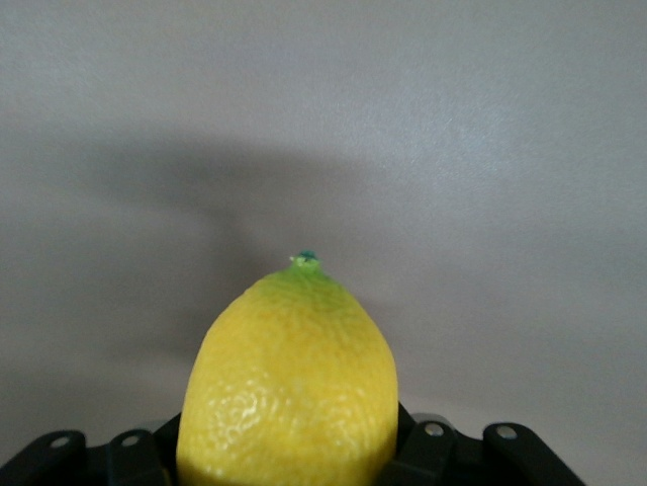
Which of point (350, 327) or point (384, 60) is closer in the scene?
point (350, 327)

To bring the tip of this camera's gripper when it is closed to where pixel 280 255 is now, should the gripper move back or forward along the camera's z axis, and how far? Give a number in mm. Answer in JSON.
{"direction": "forward", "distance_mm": 60}

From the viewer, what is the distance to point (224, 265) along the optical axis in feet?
0.74

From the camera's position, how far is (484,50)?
19.8 cm

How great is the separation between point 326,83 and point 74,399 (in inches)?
9.80

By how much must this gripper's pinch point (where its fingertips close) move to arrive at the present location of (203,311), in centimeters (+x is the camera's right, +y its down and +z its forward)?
(-6.2, -2.0, 6.9)

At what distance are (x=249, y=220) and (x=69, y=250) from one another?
0.357 feet

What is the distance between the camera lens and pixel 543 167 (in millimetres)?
209

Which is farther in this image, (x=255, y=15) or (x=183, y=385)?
(x=183, y=385)

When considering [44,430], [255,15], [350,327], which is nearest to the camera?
[350,327]

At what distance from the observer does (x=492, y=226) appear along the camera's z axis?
0.22 meters

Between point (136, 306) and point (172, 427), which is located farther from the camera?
point (136, 306)

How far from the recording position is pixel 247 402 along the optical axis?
8.6 centimetres

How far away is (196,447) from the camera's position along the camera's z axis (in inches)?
3.51

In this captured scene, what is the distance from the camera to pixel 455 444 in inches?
4.08

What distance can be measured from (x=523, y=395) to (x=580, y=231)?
105 mm

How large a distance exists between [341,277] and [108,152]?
0.482 ft

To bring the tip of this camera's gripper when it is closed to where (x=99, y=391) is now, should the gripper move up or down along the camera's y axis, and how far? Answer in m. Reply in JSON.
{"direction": "down", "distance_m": 0.034}

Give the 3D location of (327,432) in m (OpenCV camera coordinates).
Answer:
(0.000, 0.041, 0.084)

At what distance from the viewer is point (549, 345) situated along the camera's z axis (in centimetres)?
23.2

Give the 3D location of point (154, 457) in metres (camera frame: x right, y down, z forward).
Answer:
(-0.042, 0.052, 0.095)

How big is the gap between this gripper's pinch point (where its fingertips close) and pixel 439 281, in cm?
10.5

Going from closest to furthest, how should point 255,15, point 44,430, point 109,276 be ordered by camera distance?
point 255,15
point 109,276
point 44,430

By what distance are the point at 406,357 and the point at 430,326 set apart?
0.079ft

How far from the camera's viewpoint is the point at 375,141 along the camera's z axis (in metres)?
0.21

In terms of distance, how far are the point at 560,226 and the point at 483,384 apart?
0.10 meters

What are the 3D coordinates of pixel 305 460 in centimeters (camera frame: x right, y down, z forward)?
(-0.4, 4.5, 8.2)
